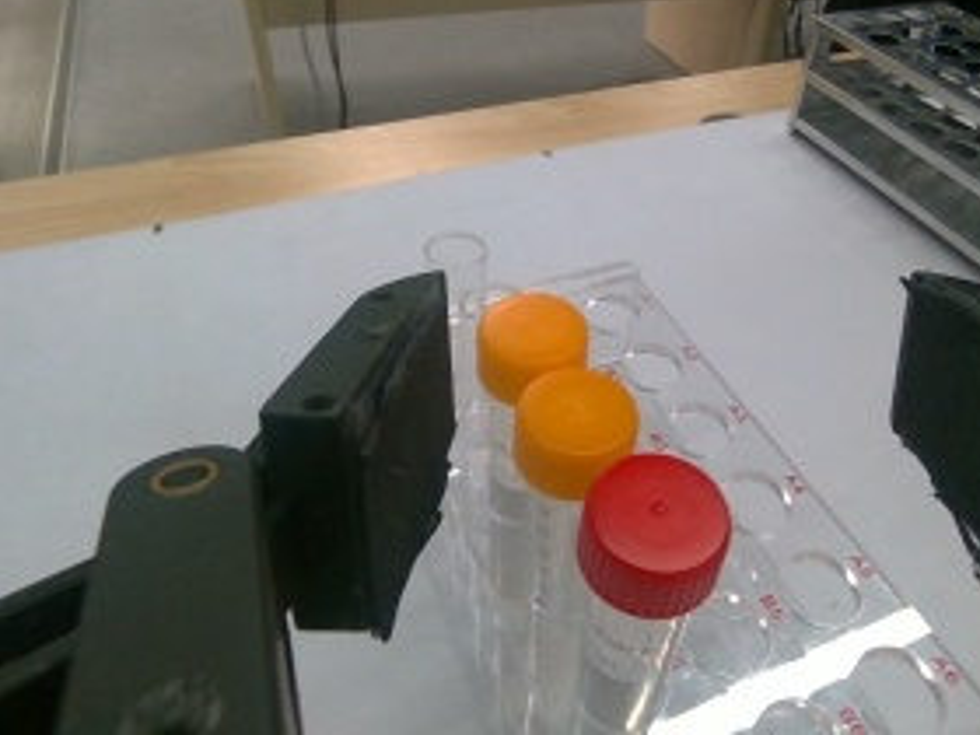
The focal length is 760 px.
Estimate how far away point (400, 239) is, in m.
0.355
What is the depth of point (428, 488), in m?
0.091
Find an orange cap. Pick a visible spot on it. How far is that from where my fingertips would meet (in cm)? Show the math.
Where the fingertips would meet: pixel (667, 358), depth ≈ 11.2 cm
Orange cap: pixel (575, 411), depth ≈ 12.4 cm
Forward = object depth − fingertip depth = 12.4 − 11.2 = 1.2 cm
Right of the fingertips ≈ -1.4 cm
Down from the fingertips ≈ 0.9 cm
Straight-line distance = √(forward² + right² + down²) = √(1.2² + (-1.4)² + 0.9²) = 2.1 cm
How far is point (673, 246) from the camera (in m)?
0.368
